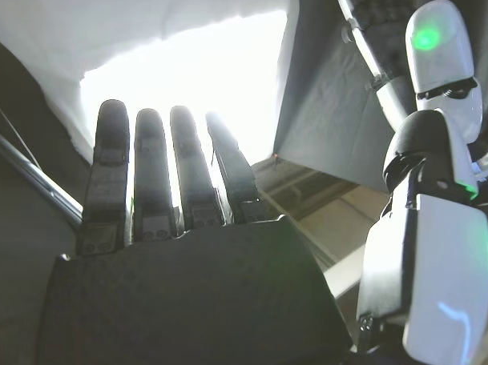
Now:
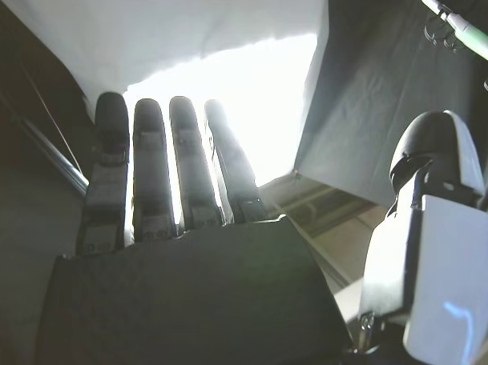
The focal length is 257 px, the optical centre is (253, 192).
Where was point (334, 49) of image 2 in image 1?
[306, 26]
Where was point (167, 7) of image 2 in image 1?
out of view
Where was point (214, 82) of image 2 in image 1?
[179, 65]
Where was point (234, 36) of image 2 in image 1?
[196, 14]
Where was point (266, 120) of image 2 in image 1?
[240, 103]
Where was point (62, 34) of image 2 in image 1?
[3, 17]
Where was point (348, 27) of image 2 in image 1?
[319, 2]
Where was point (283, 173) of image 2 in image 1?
[263, 157]
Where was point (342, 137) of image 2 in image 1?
[319, 117]
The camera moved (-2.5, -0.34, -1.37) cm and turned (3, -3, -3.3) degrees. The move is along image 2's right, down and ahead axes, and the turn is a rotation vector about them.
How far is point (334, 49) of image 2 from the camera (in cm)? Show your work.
In image 1: (306, 26)
Lens distortion: too large to triangulate
Depth ≈ 73.8 cm
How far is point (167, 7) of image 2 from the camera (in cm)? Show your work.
In image 1: out of view, so can't triangulate
Depth ≈ 41.5 cm
